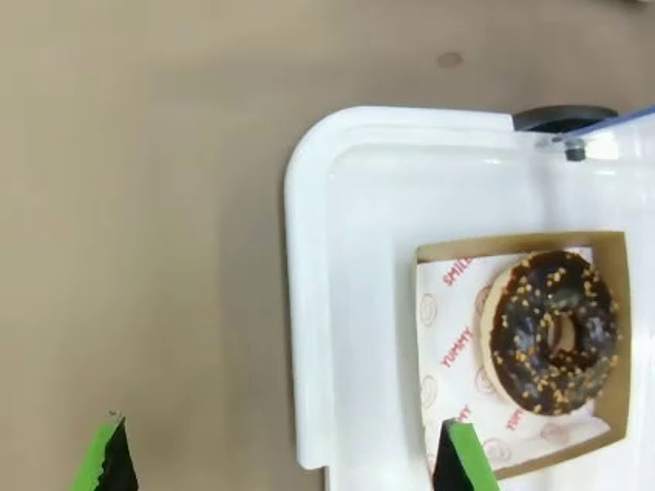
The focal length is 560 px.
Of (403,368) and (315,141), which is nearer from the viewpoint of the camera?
(315,141)

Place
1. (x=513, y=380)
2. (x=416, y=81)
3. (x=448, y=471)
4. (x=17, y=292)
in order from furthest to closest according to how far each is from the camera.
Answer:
(x=416, y=81) → (x=513, y=380) → (x=17, y=292) → (x=448, y=471)

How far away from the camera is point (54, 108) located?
10.34 inches

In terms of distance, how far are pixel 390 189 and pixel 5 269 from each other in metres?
0.206

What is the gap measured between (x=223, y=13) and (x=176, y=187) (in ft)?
0.332

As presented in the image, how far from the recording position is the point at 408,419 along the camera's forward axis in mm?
298

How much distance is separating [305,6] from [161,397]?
22.8 centimetres

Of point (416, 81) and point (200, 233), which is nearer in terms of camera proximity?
point (200, 233)

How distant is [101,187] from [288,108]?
107 mm

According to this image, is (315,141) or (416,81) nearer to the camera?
(315,141)

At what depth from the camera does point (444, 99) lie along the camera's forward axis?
12.46 inches

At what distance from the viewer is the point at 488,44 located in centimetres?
32.7

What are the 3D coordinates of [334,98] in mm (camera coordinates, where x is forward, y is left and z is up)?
(300, -5, 81)

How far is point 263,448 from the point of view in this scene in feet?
0.930

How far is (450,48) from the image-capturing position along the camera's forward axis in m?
0.319

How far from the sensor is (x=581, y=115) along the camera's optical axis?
25.8 cm

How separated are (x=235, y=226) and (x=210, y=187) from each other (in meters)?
0.024

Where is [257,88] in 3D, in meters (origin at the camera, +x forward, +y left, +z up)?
(0.290, 0.036, 0.084)

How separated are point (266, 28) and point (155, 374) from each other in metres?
0.195

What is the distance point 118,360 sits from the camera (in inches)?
10.50

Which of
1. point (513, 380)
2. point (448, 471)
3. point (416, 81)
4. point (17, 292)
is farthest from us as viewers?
point (416, 81)

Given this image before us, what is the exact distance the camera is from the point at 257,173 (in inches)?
11.34

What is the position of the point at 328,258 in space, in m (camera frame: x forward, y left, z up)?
(0.286, 0.000, -0.007)
